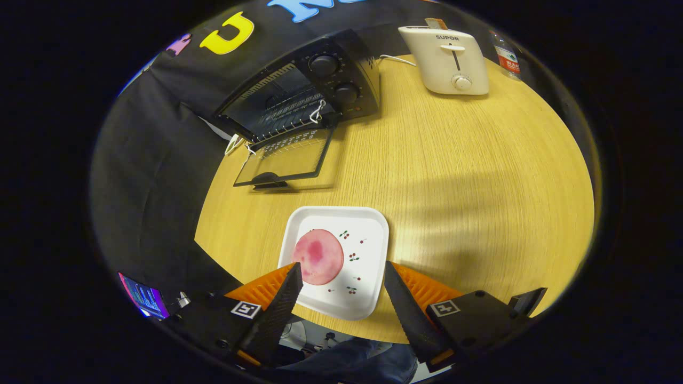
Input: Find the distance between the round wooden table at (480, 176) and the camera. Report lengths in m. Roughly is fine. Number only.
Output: 0.17
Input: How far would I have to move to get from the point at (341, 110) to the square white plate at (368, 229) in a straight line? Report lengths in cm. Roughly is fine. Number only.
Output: 23
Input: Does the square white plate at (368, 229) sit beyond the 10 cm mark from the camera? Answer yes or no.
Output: yes
